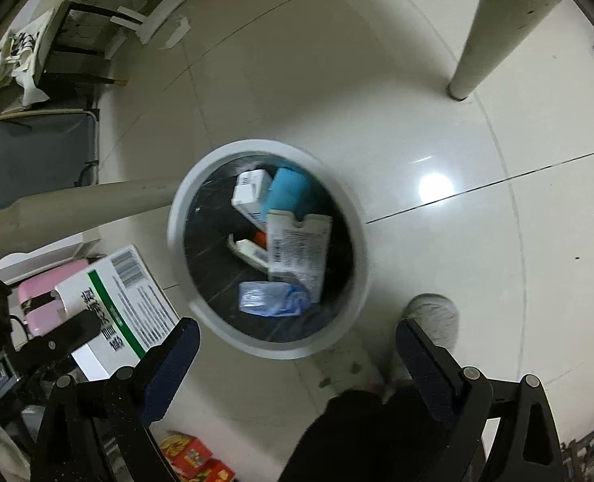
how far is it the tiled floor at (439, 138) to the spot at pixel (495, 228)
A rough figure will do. The actual distance between the tiled floor at (439, 138) and the spot at pixel (495, 228) is close to 19 cm.
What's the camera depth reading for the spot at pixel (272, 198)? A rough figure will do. The z-distance from the camera to the spot at pixel (272, 198) is 30 cm.
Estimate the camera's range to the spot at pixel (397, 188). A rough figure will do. The image puts the spot at pixel (397, 188) at a depth of 41 cm.
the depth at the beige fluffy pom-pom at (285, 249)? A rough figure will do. I don't see a beige fluffy pom-pom.
